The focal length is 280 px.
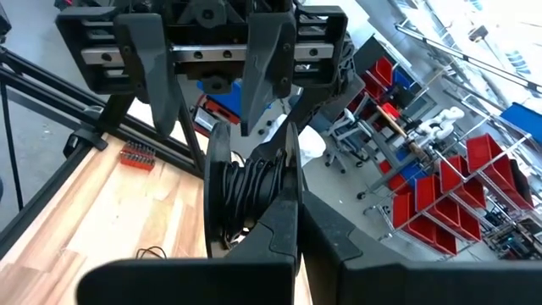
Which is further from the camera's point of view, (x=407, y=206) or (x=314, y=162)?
(x=314, y=162)

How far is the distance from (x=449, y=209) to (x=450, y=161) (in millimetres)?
550

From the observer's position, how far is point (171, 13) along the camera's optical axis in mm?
176

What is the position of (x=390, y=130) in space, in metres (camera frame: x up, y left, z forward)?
(0.329, -1.685, 3.882)

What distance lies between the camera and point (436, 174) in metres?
3.038

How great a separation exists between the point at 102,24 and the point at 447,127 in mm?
3654

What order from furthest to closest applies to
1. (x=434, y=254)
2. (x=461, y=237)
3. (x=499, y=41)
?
(x=499, y=41)
(x=434, y=254)
(x=461, y=237)

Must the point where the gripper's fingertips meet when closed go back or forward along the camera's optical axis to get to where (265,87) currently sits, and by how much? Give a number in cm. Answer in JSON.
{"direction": "forward", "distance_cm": 6.8}

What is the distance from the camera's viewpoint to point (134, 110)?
0.677 m

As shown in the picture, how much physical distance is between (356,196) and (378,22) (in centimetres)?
316.7

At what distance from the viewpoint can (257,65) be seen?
0.154 meters

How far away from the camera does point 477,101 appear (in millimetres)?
4415

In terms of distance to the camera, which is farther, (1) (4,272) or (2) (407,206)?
(2) (407,206)

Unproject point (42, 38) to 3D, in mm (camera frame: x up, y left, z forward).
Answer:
(771, 1533, 1813)

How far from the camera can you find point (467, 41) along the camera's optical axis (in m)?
4.333

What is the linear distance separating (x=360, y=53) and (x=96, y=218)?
15.569ft

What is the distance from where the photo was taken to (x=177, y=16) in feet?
0.591

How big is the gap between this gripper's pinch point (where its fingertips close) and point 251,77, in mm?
75

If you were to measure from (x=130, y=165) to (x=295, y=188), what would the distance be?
54.5 centimetres

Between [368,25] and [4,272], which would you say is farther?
[368,25]

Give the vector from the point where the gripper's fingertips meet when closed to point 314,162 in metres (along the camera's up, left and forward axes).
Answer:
(-0.086, -0.533, 3.413)

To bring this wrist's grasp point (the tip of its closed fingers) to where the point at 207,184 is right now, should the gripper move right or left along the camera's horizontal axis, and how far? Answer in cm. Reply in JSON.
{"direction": "left", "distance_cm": 3.6}

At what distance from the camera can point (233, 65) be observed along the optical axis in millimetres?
199

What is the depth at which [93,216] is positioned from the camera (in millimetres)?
439

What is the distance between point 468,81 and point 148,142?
551.4 cm

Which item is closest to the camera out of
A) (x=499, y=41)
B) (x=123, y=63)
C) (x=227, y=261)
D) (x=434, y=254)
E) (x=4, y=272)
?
(x=227, y=261)

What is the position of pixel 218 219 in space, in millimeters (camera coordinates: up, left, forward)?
(-27, 22, 114)
